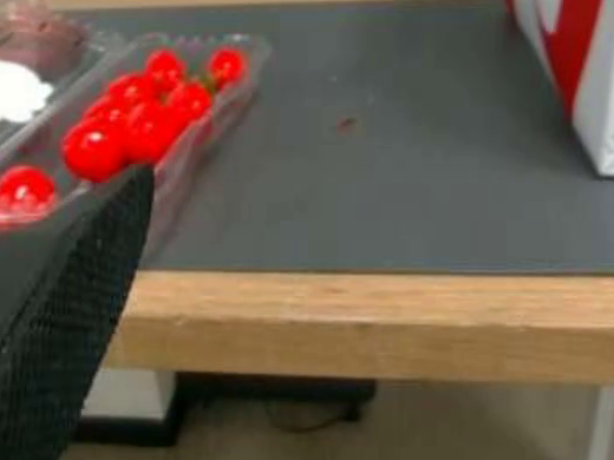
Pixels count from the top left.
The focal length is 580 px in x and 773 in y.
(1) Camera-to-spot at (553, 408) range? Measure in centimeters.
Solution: 129.4 centimetres
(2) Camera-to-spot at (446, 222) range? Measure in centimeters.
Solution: 26.5 centimetres
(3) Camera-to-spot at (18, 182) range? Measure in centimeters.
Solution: 26.8 centimetres
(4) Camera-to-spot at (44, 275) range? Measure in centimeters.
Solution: 8.5 centimetres
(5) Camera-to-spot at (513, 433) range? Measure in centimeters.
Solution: 125.6 centimetres
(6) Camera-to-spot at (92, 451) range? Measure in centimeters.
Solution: 130.9 centimetres
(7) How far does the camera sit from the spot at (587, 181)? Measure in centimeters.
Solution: 27.9 centimetres
